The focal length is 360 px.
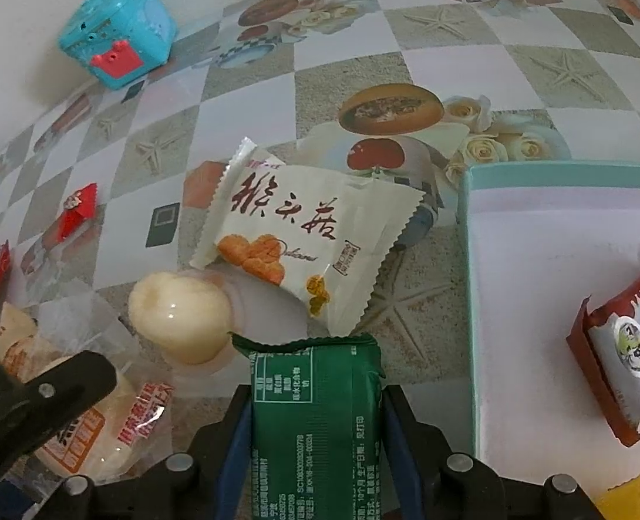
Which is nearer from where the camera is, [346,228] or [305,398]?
[305,398]

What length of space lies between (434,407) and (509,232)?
7.5cm

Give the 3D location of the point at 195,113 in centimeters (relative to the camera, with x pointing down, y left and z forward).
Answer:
(-10.0, 8.3, 22.0)

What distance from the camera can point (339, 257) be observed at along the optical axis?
0.135 metres

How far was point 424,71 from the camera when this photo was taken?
182mm

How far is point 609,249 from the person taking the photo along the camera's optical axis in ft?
0.386

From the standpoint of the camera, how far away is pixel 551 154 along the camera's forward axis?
0.143 metres

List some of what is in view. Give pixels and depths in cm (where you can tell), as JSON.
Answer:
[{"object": "white biscuit pack", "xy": [309, 245], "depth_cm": 13.8}, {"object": "tray", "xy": [477, 297]}, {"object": "green pack", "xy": [316, 438], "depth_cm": 9.8}]

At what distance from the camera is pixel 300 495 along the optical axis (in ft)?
0.296

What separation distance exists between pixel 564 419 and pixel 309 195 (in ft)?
0.436

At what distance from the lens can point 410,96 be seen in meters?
0.177

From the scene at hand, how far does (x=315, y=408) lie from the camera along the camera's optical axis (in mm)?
102

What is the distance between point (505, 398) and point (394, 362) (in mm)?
44

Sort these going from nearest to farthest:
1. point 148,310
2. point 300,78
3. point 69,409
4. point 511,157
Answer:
point 69,409, point 148,310, point 511,157, point 300,78

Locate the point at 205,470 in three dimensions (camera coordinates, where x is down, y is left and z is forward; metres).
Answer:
(0.049, 0.027, 0.071)

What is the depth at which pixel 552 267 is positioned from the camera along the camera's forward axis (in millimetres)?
123

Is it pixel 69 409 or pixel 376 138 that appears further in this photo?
pixel 376 138

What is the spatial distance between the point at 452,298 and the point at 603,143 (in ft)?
0.405
